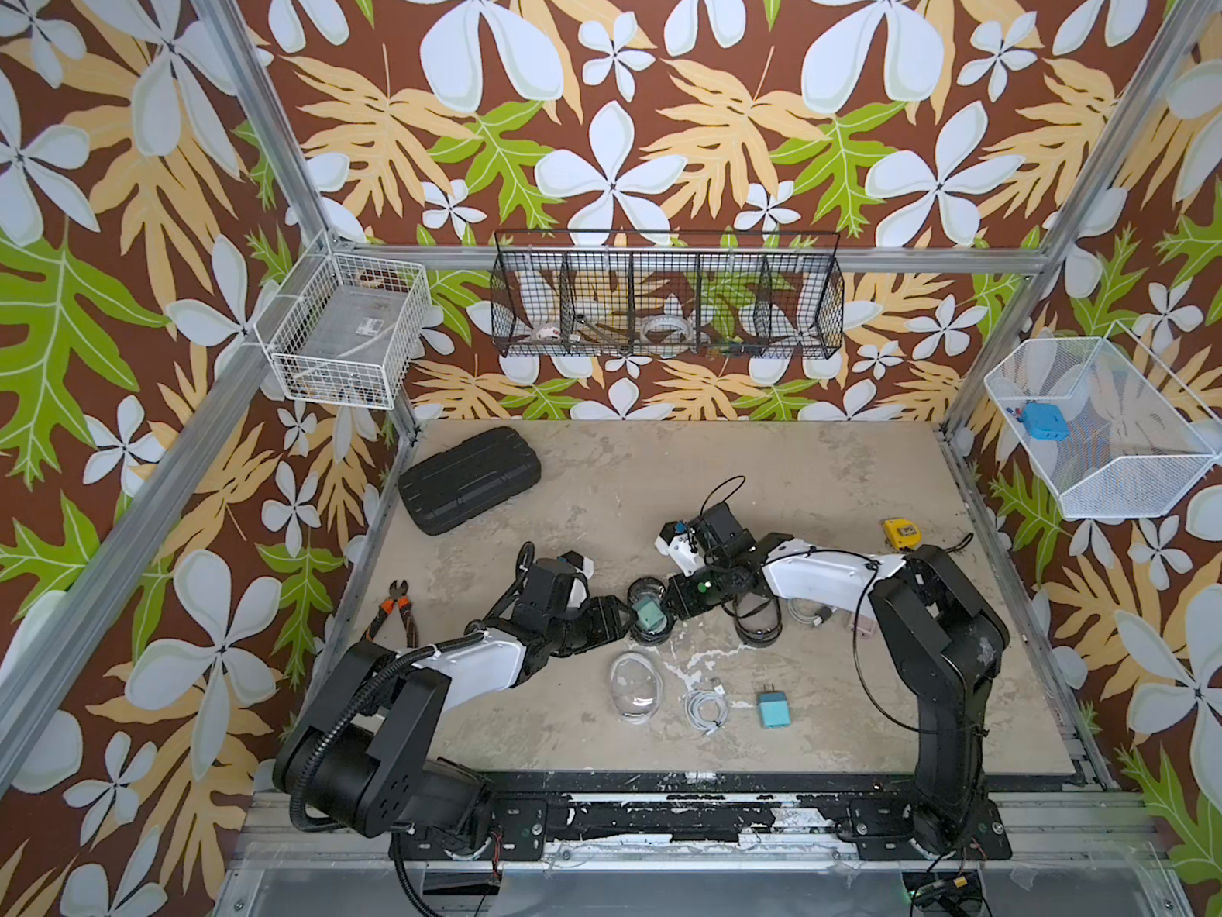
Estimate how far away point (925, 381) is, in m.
1.189
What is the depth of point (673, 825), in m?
0.764
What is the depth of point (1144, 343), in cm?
77.5
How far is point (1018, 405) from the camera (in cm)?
92.0
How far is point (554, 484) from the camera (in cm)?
113.7
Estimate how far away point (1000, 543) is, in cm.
110.8
